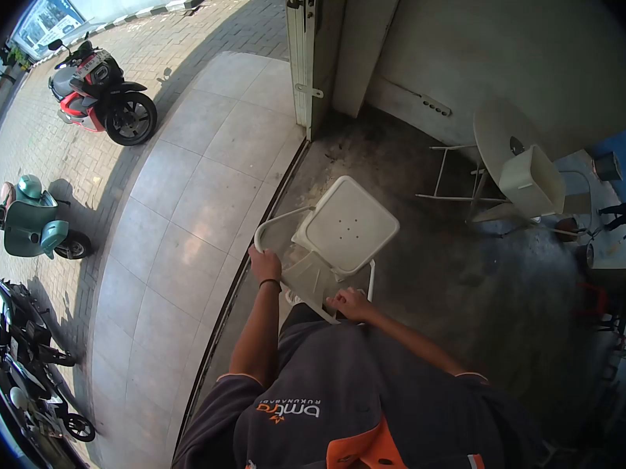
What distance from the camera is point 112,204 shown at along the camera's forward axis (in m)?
1.551

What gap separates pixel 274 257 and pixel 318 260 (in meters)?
0.436

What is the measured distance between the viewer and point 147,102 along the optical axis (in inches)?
54.13

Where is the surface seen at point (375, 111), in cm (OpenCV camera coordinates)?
(43.5, -86.6, 150.1)

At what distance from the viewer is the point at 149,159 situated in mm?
1504

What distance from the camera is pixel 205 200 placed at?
147.8 cm

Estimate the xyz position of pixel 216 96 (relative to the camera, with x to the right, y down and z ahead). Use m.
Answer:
(-0.756, -1.082, 1.554)

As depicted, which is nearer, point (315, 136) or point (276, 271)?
point (276, 271)

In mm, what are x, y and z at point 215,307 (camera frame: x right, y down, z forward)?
(-619, 456, 1393)

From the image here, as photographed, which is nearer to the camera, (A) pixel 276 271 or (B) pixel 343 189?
(A) pixel 276 271

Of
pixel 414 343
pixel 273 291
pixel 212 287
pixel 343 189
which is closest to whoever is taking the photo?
pixel 414 343

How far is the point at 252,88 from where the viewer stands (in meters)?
1.547

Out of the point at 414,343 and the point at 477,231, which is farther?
the point at 477,231

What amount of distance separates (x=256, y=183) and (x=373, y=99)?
98.5 centimetres

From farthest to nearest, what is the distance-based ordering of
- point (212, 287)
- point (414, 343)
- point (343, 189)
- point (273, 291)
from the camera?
point (212, 287)
point (343, 189)
point (273, 291)
point (414, 343)

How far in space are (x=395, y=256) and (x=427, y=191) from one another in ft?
1.628

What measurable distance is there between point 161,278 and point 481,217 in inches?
87.56

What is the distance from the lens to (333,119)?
1.474m

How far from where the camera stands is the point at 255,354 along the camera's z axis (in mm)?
408

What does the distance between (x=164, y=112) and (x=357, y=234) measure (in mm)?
1885

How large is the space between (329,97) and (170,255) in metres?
1.474

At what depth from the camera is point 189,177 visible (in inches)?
58.34

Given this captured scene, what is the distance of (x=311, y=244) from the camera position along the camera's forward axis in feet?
3.337
